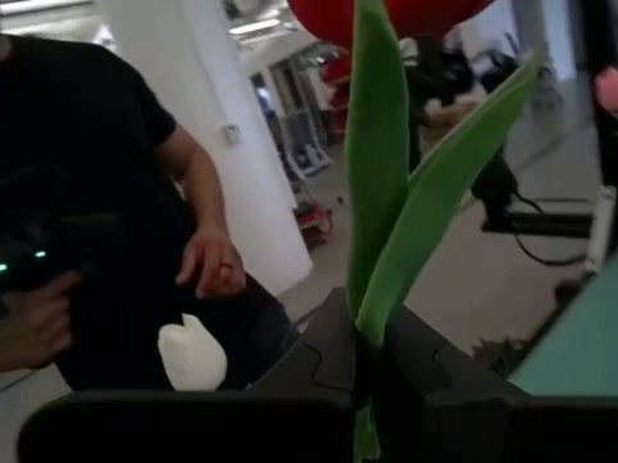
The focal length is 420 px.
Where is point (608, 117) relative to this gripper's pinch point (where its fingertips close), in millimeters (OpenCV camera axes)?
(462, -200, 536)

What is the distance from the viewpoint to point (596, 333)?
543mm

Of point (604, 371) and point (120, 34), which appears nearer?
point (604, 371)

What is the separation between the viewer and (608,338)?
1.730 feet

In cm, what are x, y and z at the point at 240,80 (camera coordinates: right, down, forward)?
(-44.4, -97.8, 271.3)

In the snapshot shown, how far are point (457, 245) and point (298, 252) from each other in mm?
1077

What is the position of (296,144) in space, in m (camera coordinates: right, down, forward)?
(-0.114, -0.820, 3.955)

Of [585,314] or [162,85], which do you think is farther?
[162,85]

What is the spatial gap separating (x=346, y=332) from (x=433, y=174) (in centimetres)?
3.4

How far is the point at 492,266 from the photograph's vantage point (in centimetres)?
233.0

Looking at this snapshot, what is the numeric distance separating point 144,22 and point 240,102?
685 mm

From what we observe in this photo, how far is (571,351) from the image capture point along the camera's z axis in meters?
0.532

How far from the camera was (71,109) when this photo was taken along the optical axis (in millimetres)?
580

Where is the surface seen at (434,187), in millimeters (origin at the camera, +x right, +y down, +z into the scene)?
(24, -8, 78)

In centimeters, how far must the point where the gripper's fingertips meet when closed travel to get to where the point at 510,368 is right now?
51.4

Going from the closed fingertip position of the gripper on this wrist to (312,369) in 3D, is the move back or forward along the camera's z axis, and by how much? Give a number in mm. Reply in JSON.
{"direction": "back", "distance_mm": 45}

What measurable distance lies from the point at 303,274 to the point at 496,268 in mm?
1285

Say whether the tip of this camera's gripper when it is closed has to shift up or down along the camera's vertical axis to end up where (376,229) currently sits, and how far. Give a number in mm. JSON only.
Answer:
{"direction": "up", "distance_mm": 19}

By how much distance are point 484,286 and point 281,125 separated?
242.1 centimetres

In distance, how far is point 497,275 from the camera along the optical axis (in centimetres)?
223.0

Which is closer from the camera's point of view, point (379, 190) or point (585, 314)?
point (379, 190)

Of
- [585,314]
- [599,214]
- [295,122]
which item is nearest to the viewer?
[585,314]

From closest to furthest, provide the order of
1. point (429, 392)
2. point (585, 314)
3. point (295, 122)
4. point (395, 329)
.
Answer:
point (429, 392)
point (395, 329)
point (585, 314)
point (295, 122)

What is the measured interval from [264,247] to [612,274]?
7.623 ft

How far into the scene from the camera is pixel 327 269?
2.998m

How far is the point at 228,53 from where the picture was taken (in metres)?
2.662

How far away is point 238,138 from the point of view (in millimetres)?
2683
